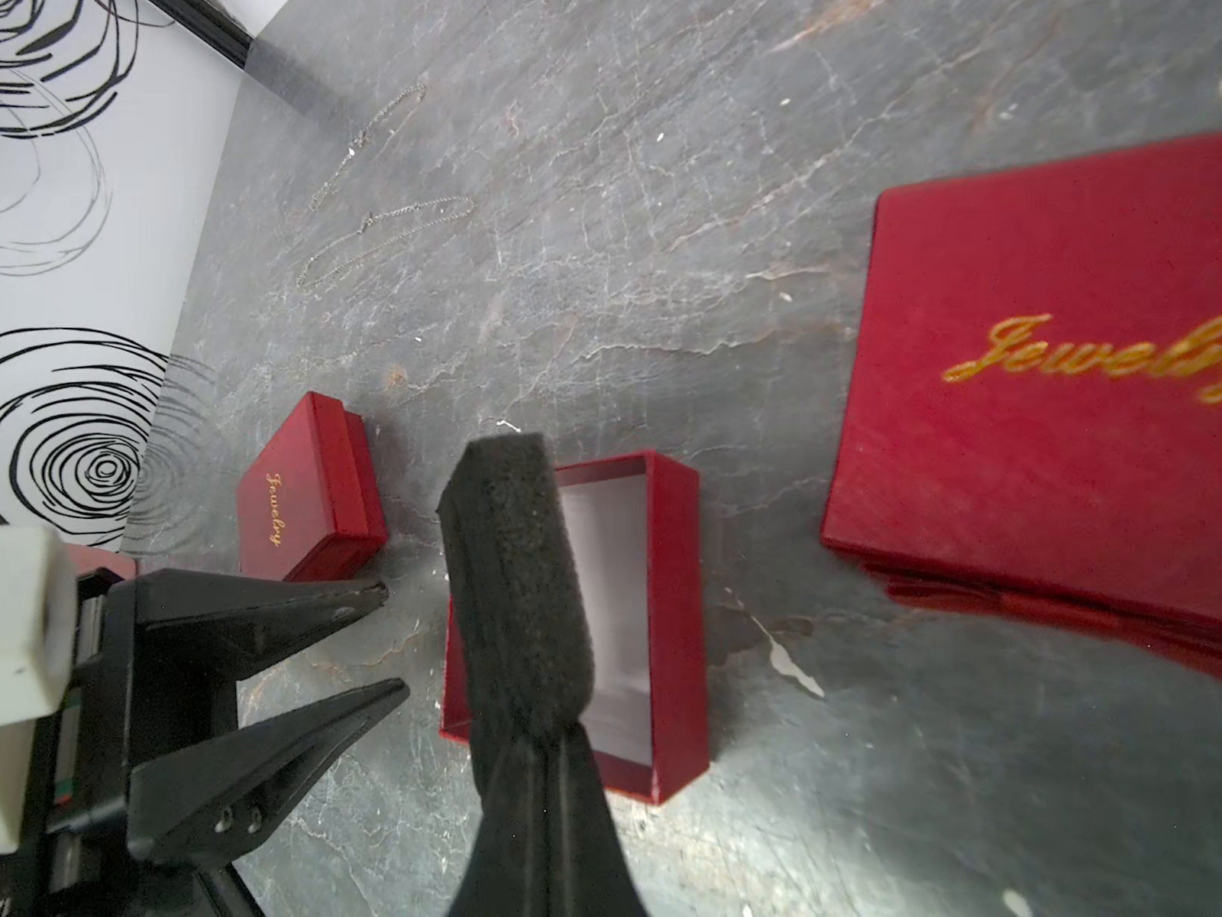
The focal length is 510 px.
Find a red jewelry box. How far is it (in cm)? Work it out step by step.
Pixel: (1065, 472)
Edges: (1056, 163), (1056, 623)
Span in the image = 623 - 163 = 460 px
True span ~ 8.7 cm
Distance from the camera = focal length * true span / span in the image = 510 * 8.7 / 460 = 9.6 cm
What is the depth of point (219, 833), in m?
0.16
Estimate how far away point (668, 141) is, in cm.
19.8
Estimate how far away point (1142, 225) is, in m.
0.10
